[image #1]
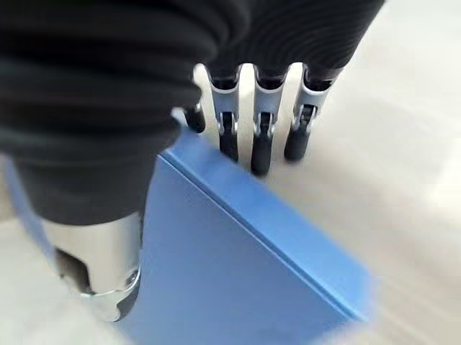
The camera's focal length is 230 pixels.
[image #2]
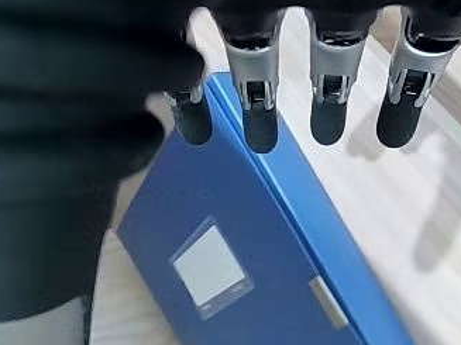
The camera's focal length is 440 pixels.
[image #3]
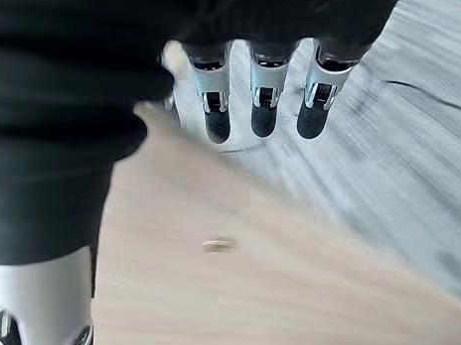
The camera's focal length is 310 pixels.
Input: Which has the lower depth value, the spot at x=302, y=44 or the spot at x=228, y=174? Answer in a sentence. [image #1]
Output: When the spot at x=302, y=44 and the spot at x=228, y=174 are compared by distance to the camera, the closer is the spot at x=302, y=44.
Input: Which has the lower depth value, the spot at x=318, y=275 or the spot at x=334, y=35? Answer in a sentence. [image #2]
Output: Between the spot at x=318, y=275 and the spot at x=334, y=35, the lens is nearest to the spot at x=334, y=35.
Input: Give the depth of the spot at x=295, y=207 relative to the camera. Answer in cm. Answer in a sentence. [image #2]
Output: Seen from the camera, the spot at x=295, y=207 lies at a depth of 25.4cm.
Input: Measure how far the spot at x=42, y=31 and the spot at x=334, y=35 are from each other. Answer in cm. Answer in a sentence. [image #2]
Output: The 3D distance between the spot at x=42, y=31 and the spot at x=334, y=35 comes to 10.4cm.
